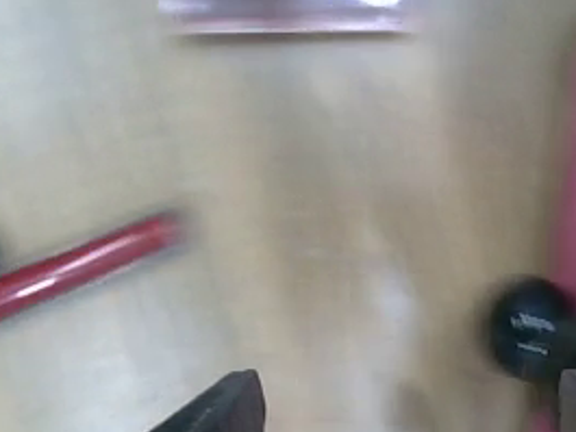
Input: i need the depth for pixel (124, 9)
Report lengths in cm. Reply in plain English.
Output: Pixel (124, 9) sits about 26.0 cm away.
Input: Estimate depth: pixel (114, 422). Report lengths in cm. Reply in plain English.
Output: 27.1 cm from the camera.
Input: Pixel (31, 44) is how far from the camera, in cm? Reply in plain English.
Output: About 26.1 cm from the camera.
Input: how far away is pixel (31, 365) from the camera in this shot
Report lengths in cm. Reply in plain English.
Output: Approximately 26.9 cm.
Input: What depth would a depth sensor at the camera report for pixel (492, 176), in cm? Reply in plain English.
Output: Depth: 26.5 cm.
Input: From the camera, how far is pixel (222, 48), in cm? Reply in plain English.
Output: Its depth is about 26.1 cm.
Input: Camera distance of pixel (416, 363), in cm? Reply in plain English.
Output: 27.0 cm.
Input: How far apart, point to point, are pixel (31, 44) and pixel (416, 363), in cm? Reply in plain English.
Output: Roughly 14.7 cm in a straight line.
